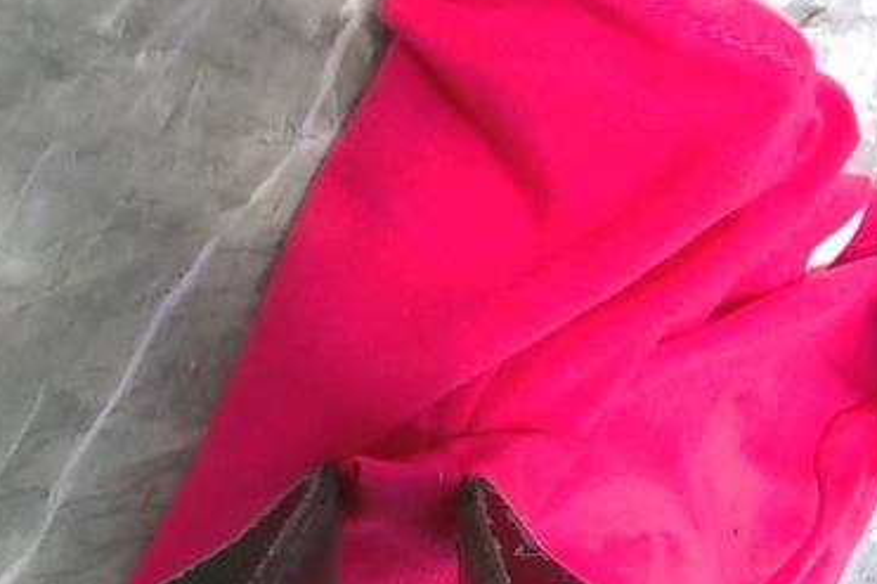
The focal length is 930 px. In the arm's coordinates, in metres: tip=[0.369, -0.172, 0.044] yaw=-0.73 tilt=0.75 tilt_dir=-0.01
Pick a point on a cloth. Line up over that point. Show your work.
Cloth: pixel (544, 289)
Spot straight below the gripper: (367, 470)
Offset right in the picture ≈ 0.029 m
Offset up in the picture ≈ 0.030 m
Picture right, in the arm's axes = (cos(yaw), sin(yaw)) = (cos(-0.73), sin(-0.73)) = (0.745, -0.667)
Picture up, in the arm's axes = (-sin(yaw), cos(yaw)) = (0.667, 0.745)
Move = offset right · picture right + offset up · picture up = 0.029 · (0.745, -0.667) + 0.030 · (0.667, 0.745) = (0.042, 0.003) m
Goal = tip + move = (0.369, -0.172) + (0.042, 0.003) = (0.411, -0.169) m
Length of the move = √(0.042² + 0.003²) = 0.042 m
Lined up to begin with (within 0.02 m)? 0.042 ≥ 0.02, so no
